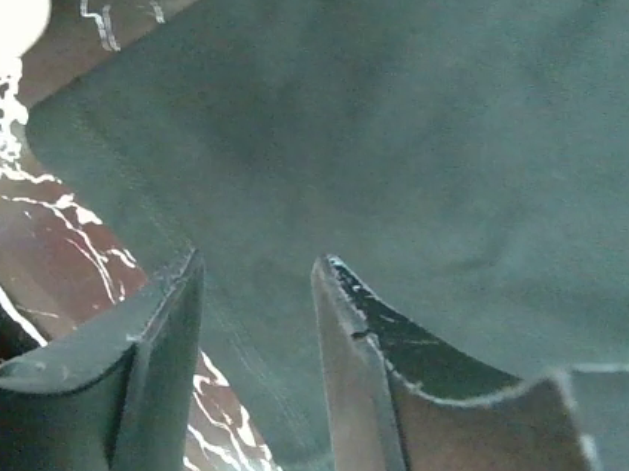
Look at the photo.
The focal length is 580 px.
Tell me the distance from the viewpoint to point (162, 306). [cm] 10.4 centimeters
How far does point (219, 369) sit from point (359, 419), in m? 0.152 meters
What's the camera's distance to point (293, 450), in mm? 245 millimeters
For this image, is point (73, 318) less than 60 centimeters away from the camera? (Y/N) Y
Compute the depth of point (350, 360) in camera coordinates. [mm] 98 millimeters
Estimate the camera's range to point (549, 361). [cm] 18.4 centimeters
